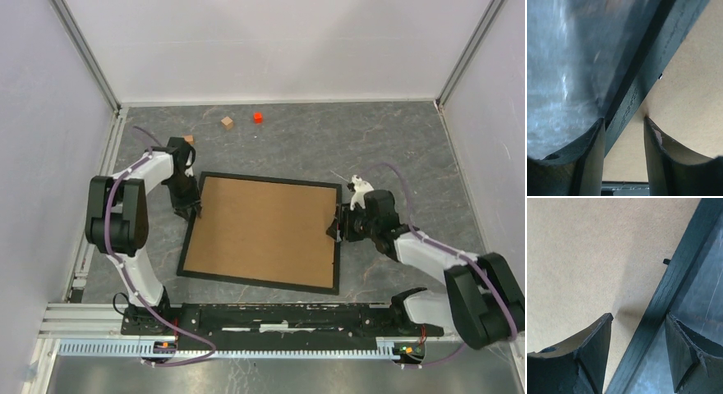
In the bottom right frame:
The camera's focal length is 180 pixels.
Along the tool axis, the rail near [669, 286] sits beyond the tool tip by 1.5 cm.
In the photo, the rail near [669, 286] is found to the right of the gripper.
